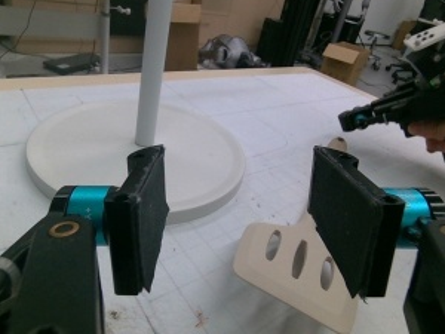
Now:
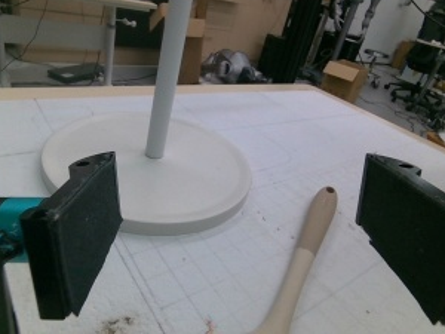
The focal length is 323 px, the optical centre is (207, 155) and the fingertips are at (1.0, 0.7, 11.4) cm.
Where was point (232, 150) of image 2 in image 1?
[226, 136]
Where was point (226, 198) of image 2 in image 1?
[219, 185]
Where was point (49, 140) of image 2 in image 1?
[35, 131]
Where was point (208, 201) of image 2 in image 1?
[200, 188]
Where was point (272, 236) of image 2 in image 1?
[266, 223]
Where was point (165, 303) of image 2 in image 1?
[154, 296]
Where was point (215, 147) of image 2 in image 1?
[209, 133]
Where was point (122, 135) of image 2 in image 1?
[111, 124]
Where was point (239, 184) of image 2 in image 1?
[233, 171]
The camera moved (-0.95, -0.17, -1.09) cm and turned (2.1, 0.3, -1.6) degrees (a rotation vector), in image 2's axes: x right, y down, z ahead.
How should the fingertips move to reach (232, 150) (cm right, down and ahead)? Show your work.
In image 1: (226, 136)
Lens distortion: small
Without the rotation = (226, 136) rotated by (-2.1, -0.3, 1.6) degrees = (225, 148)
Shift in x = 225 − 232 = -7 px, too small to triangulate
Depth by eye ≈ 38.2 cm
Right of the camera = (x − centre x) × depth ÷ focal length = (232 − 207) × 38.2 ÷ 323 = 3.0 cm
Down from the camera = (y − centre y) × depth ÷ focal length = (150 − 155) × 38.2 ÷ 323 = -0.6 cm
Offset = (right, down, depth) − fingertips = (3.0, -0.6, 38.2) − (1.0, 0.7, 11.4) = (2.0, -1.3, 26.8) cm
If I closed now, would that point be between the fingertips? no
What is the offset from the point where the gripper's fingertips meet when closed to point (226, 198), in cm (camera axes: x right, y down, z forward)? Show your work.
In image 1: (219, 185)
Lens distortion: small, but the shift is too small to rely on once the turn is undone
Depth by eye ≈ 29.8 cm
Right of the camera = (x − centre x) × depth ÷ focal length = (226 − 207) × 29.8 ÷ 323 = 1.8 cm
Down from the camera = (y − centre y) × depth ÷ focal length = (198 − 155) × 29.8 ÷ 323 = 4.0 cm
Offset = (right, down, depth) − fingertips = (1.8, 4.0, 29.8) − (1.0, 0.7, 11.4) = (0.8, 3.3, 18.4) cm
If I closed now, would that point be between the fingertips? no
